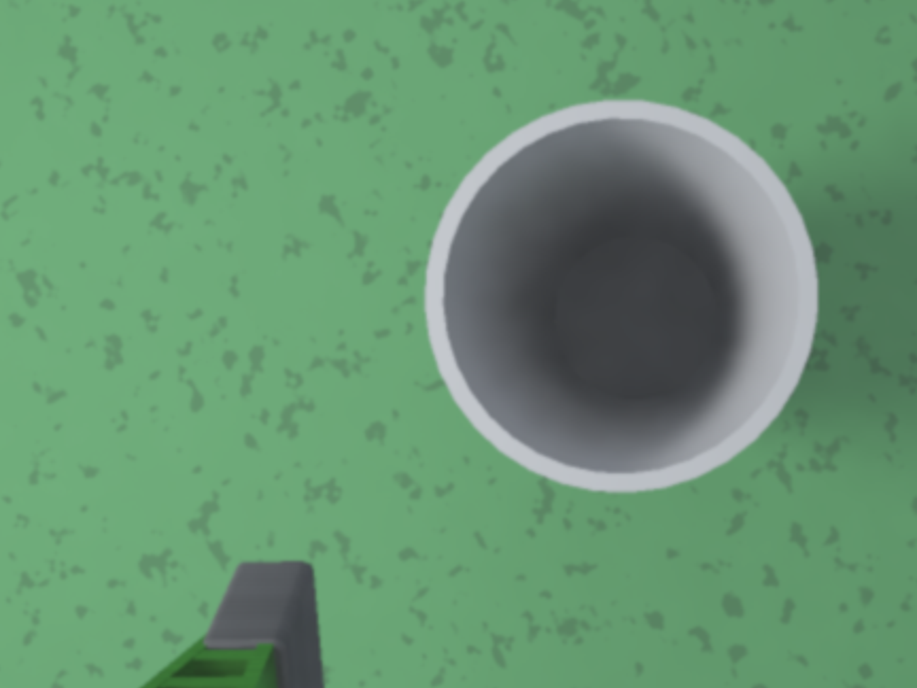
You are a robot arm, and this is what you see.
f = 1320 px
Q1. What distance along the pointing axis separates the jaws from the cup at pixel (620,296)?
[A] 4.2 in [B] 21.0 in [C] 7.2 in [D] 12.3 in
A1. C

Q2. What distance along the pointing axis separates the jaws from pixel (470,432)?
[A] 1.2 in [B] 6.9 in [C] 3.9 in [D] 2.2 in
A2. B

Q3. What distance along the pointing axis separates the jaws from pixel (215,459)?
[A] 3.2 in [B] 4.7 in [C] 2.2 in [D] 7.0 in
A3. D

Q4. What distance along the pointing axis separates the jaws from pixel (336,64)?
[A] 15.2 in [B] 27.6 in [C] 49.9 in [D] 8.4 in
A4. D

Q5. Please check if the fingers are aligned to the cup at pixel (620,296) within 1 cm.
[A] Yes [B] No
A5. B

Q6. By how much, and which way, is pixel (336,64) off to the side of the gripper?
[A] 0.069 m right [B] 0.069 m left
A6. B

